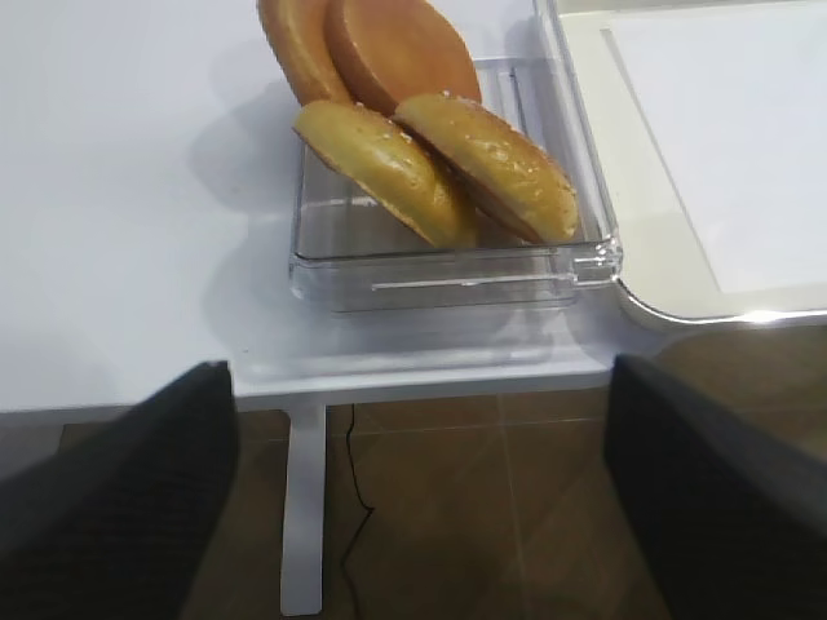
**Question:** Where does the bun container near (439, 265) sit, left or right, with respect to the gripper?
**Answer:** right

**Question:** gripper pushed 10 centimetres where it points... still short of the bun container near (439, 265)? (Y/N)
**Answer:** Y

